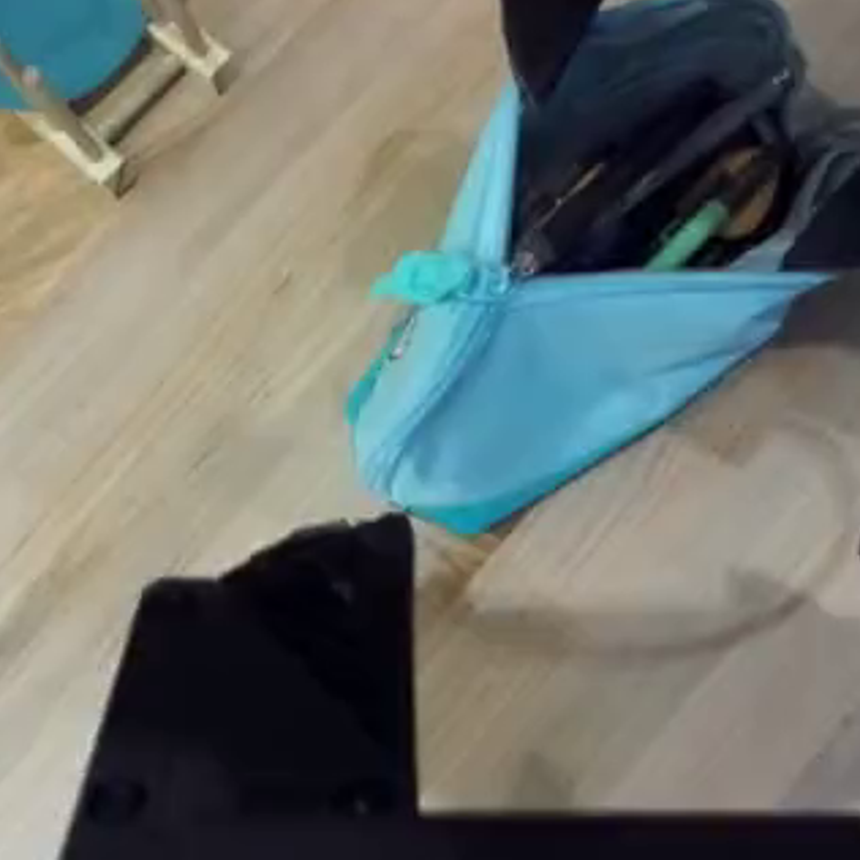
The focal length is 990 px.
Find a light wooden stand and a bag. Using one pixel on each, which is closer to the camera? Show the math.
Light wooden stand: pixel (83, 134), depth ≈ 42.1 cm
Bag: pixel (537, 366), depth ≈ 33.3 cm
Comparison: 33.3 < 42.1
Answer: bag
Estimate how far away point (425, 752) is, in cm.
37.7
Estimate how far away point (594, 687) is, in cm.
37.5
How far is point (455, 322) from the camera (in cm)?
31.2
